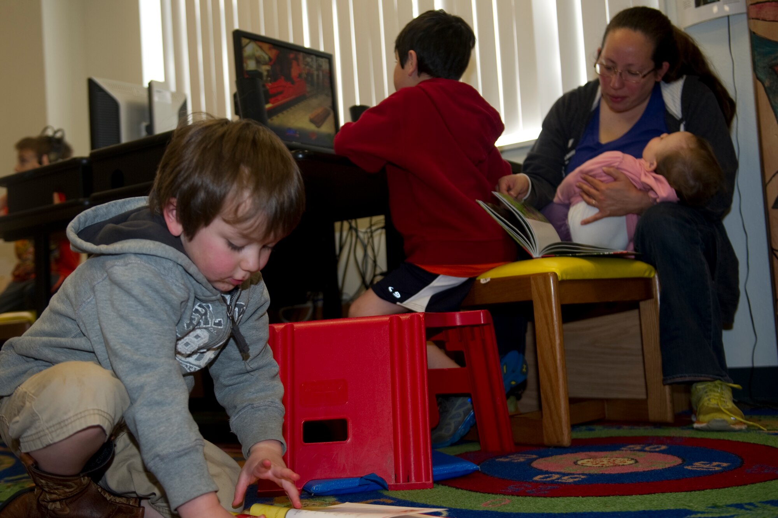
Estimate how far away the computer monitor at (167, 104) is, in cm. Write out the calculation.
Opposite edges: (157, 81), (157, 134)
Actual size ≈ 18.0 cm
Apparent size = 134 - 81 = 53 px
Focal length ≈ 680 px
Depth = focal length · actual size / apparent size = 680 · 18.0 / 53 = 230.9 cm
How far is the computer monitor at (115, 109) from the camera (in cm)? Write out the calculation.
Opposite edges: (93, 77), (93, 149)
Actual size ≈ 23.9 cm
Apparent size = 149 - 77 = 72 px
Depth = focal length · actual size / apparent size = 680 · 23.9 / 72 = 225.7 cm
